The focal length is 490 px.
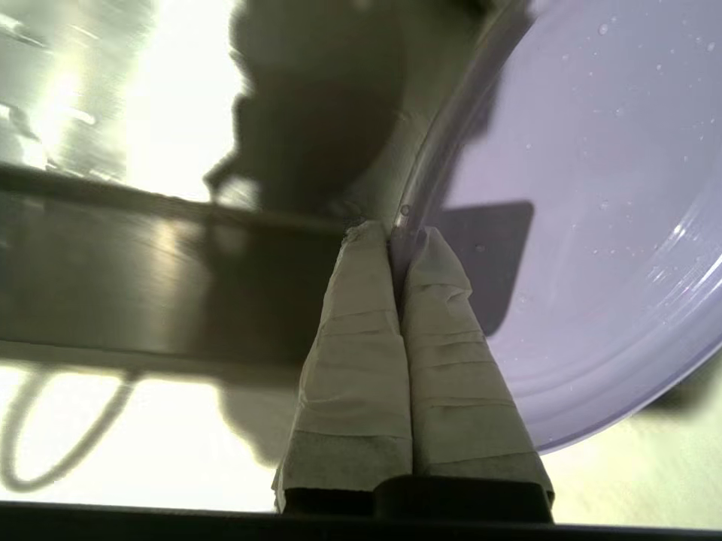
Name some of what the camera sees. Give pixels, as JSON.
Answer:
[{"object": "lilac plate", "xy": [620, 196]}]

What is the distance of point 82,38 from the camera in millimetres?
306

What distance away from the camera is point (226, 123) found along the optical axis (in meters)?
0.340

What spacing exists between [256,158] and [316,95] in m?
0.063

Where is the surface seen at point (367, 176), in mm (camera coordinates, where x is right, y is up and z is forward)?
(4, 72, 372)

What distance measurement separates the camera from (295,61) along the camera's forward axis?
1.122 feet

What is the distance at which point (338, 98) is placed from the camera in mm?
354

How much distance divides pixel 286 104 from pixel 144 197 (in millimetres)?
121

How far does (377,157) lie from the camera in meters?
0.371

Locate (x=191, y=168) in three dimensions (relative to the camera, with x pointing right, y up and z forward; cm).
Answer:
(-12.1, 7.2, 34.0)

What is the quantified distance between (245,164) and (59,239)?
0.136 meters

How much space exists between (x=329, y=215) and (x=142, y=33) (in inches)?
6.94

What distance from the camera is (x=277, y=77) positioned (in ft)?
1.121

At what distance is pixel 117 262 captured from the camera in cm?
33.1

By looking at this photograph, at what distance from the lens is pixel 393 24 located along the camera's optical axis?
351mm
